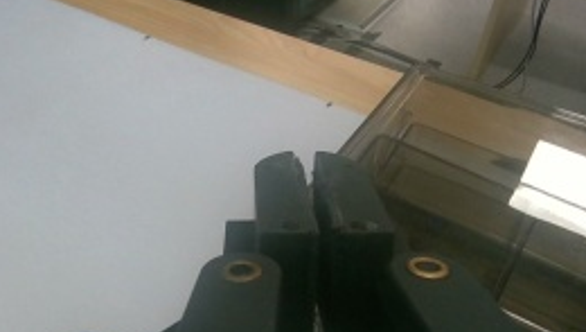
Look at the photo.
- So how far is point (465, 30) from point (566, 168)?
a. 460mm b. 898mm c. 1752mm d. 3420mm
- c
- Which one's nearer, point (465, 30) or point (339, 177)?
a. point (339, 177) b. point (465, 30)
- a
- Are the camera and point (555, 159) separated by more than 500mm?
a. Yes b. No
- b
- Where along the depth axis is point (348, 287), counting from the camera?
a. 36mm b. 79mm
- b
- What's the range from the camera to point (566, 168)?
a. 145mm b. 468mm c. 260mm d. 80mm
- c
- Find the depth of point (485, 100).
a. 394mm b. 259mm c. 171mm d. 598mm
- b
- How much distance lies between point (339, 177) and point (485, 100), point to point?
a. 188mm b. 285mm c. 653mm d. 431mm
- a
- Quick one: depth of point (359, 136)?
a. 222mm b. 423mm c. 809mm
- a
